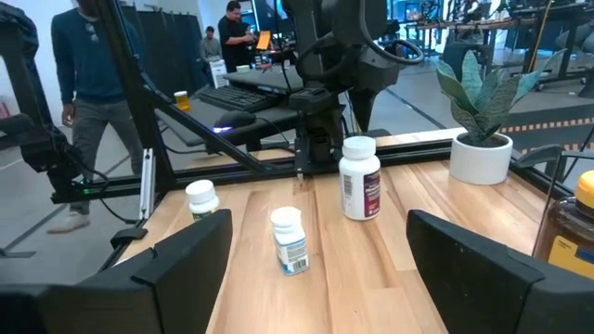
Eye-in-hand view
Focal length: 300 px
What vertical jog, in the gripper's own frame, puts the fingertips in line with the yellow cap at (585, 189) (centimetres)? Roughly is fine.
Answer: Down by 3cm.
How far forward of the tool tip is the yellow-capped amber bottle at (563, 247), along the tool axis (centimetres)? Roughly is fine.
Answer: 9cm.
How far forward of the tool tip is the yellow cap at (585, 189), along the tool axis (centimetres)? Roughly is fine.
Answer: 10cm.
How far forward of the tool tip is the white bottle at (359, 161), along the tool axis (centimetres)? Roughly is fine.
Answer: 34cm.
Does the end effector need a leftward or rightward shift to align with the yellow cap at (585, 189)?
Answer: Right.
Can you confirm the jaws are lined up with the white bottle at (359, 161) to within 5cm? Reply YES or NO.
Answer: NO.
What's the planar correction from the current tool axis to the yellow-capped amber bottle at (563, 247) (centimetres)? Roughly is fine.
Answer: Right by 19cm; down by 8cm.
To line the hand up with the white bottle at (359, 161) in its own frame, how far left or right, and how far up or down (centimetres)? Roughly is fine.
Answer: Right by 9cm; down by 10cm.
